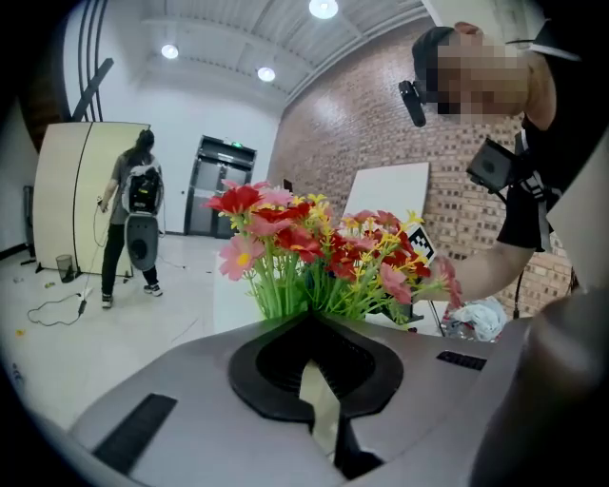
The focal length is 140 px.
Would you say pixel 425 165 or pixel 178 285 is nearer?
pixel 425 165

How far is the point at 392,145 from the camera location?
139.5 cm

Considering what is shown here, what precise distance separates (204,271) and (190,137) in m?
4.32

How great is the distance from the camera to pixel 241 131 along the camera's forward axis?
3.88 m

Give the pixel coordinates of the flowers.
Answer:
(314,252)

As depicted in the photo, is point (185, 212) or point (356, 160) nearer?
point (356, 160)

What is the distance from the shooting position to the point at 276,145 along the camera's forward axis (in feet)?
14.59

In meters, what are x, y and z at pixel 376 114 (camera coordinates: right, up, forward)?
(0.941, 1.821, 1.536)

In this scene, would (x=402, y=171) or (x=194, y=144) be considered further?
(x=194, y=144)

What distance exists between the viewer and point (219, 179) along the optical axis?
4012 millimetres

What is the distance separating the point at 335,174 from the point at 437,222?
159.5cm

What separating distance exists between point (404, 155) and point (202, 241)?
15.698ft

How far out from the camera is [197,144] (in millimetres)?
3234

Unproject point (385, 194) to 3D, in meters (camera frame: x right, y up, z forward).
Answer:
(0.793, 0.504, 1.370)

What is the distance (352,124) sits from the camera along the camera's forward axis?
6.154 ft

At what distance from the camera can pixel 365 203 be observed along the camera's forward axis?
1.54 m

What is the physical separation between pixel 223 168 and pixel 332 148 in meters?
3.77

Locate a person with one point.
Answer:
(115, 242)

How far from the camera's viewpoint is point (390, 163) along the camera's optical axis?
143.0 centimetres
